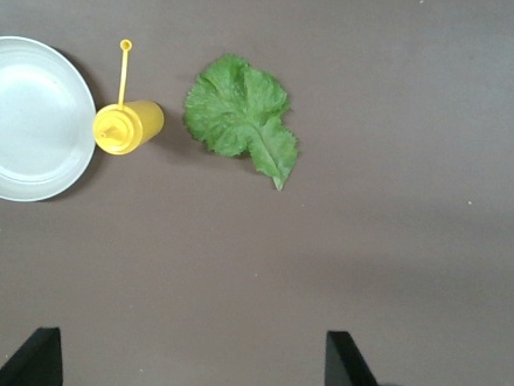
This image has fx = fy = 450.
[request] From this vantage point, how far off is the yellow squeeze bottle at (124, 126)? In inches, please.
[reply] 16 in.
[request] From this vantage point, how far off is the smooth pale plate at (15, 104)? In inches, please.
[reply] 22 in.
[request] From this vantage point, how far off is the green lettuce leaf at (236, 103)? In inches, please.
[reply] 21 in.
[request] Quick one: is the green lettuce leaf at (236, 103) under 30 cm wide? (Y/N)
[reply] Y.
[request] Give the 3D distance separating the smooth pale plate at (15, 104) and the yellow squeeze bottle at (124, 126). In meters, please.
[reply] 0.23 m.
